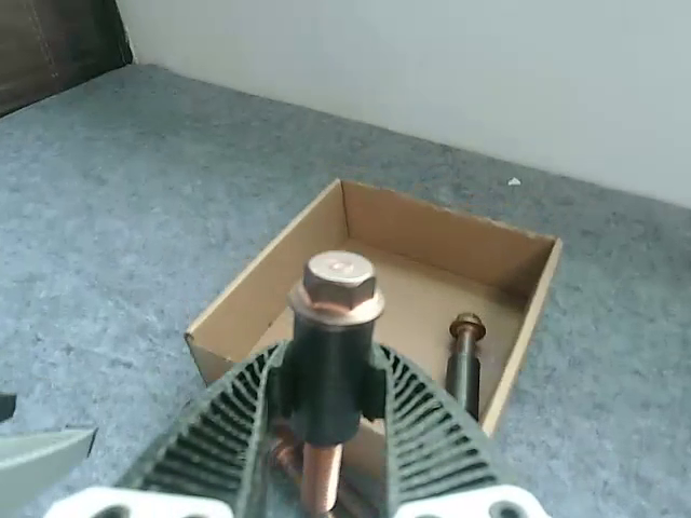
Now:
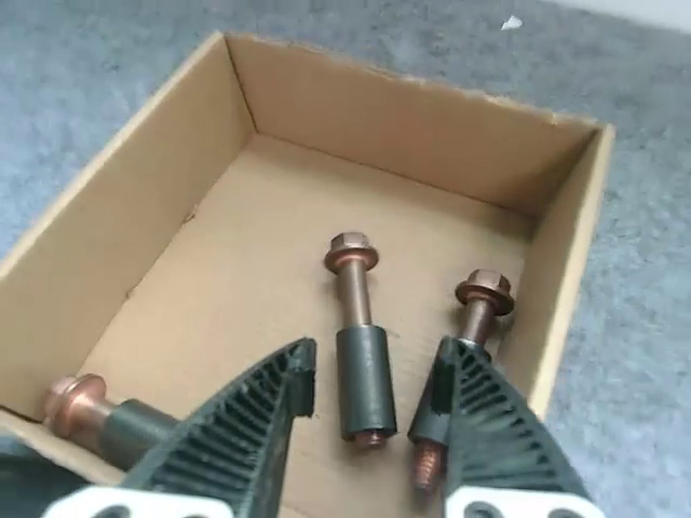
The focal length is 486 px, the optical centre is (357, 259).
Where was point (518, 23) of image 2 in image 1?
[518, 182]
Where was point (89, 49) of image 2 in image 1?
[237, 182]
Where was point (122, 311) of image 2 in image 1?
[266, 335]
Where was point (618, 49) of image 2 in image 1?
[585, 201]
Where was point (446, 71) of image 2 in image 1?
[470, 209]
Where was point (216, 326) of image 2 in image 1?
hidden
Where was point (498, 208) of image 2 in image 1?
[500, 291]
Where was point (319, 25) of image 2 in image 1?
[387, 176]
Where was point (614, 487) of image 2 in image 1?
[570, 452]
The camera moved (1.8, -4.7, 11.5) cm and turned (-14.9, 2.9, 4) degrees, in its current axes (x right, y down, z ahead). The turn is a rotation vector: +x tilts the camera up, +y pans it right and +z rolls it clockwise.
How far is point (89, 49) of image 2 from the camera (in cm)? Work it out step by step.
In image 1: (237, 182)
Lens distortion: small
Corrected for the turn = (237, 182) rotated by (14.9, -2.9, -4) degrees = (190, 52)
Parallax in x = 190 - 89 = 101 px
Pixels from centre = 190 - 357 = -167 px
Depth = (focal length * move right - pixels from centre * move ahead) / parallax = (486 * 1.8 - (-167) * 11.5) / 101 = (874.8 - (-1920.5)) / 101 = 2795.3 / 101 = 27.7 cm
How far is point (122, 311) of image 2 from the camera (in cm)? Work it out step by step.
In image 1: (266, 335)
Lens distortion: small
Corrected for the turn = (266, 335) rotated by (14.9, -2.9, -4) degrees = (242, 215)
Parallax in x = 242 - 122 = 120 px
Pixels from centre = 242 - 357 = -115 px
Depth = (focal length * move right - pixels from centre * move ahead) / parallax = (486 * 1.8 - (-115) * 11.5) / 120 = (874.8 - (-1322.5)) / 120 = 2197.3 / 120 = 18.3 cm
